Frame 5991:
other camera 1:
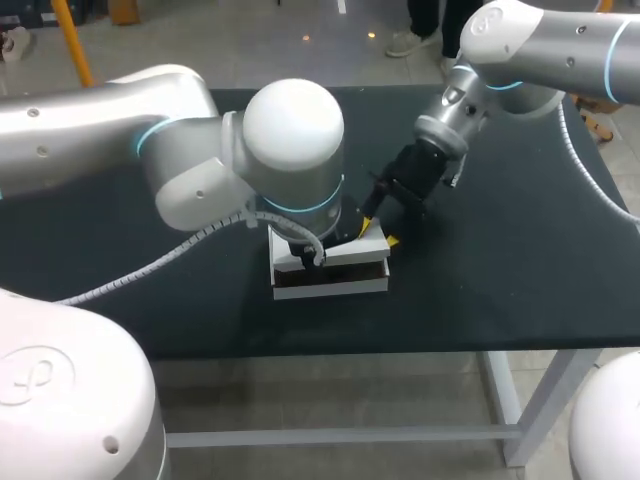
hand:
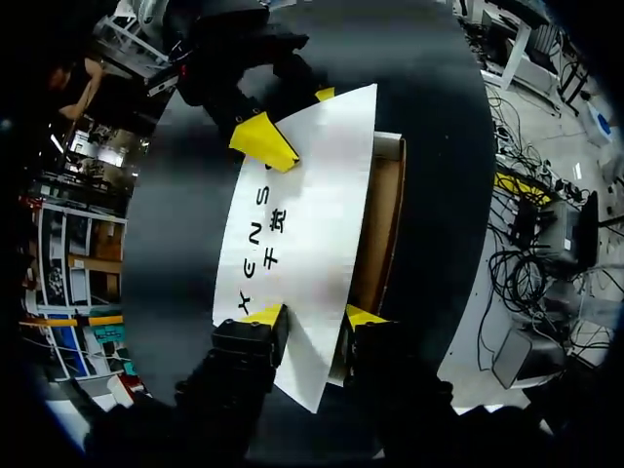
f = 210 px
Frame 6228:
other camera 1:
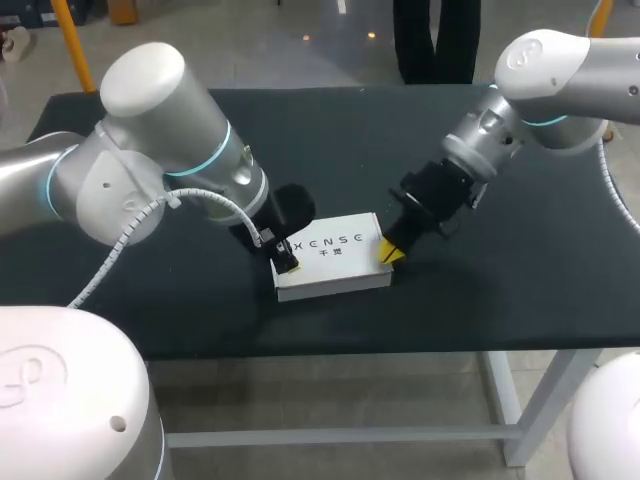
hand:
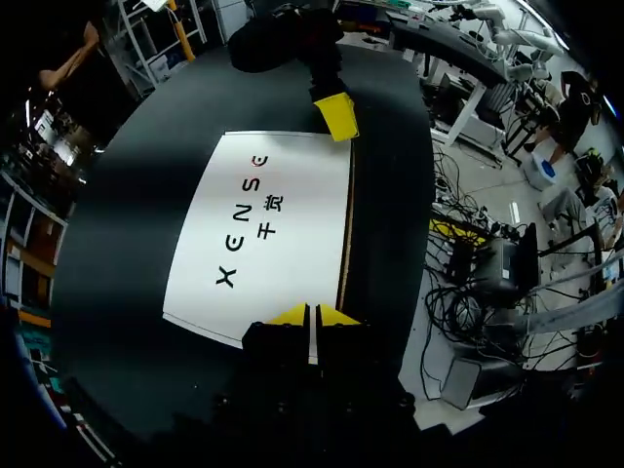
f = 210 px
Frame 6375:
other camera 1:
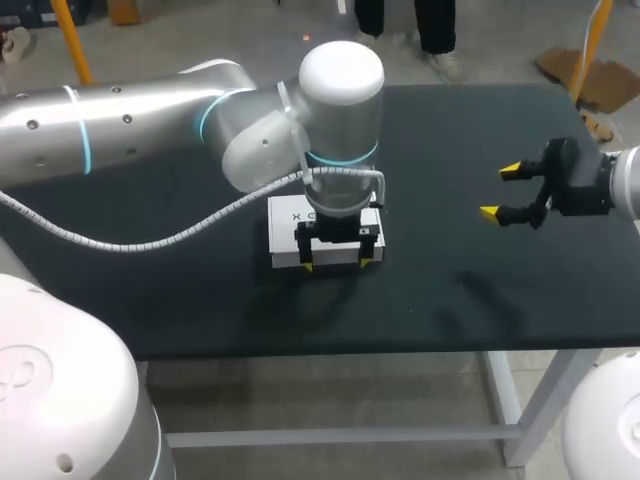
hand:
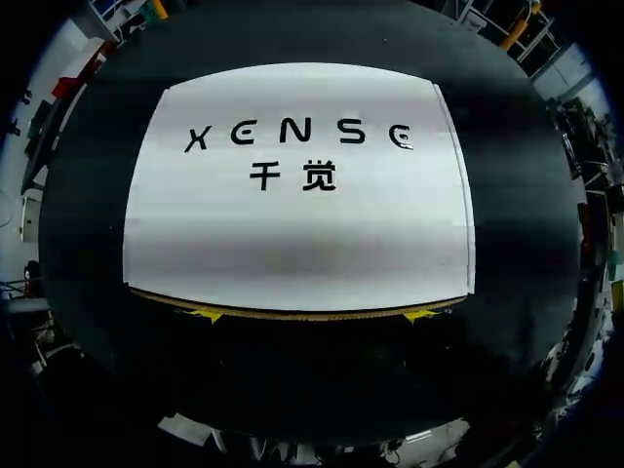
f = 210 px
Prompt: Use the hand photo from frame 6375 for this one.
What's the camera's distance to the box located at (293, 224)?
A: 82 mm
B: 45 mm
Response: A

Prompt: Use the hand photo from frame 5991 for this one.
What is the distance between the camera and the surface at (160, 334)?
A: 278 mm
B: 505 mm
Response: A

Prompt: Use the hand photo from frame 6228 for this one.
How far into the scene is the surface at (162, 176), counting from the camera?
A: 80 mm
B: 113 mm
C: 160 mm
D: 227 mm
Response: D

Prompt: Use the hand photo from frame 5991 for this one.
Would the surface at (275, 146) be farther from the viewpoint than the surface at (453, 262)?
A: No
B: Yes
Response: A

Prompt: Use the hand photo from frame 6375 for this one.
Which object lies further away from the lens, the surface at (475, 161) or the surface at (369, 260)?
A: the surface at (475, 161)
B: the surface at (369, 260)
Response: A

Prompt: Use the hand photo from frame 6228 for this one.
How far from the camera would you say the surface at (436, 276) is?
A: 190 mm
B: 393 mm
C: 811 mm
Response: C

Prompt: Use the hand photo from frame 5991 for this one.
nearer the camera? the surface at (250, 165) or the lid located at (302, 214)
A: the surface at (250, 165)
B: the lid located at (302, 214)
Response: B

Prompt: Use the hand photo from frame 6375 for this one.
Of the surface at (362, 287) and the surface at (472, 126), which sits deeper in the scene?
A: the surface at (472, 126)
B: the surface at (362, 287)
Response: A

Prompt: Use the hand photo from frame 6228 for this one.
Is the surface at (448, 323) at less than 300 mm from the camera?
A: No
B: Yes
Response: A

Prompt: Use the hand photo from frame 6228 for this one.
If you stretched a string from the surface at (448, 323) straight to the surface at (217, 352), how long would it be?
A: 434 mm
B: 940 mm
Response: B

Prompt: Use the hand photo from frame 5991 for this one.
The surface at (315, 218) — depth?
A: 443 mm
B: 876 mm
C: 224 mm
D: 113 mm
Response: D

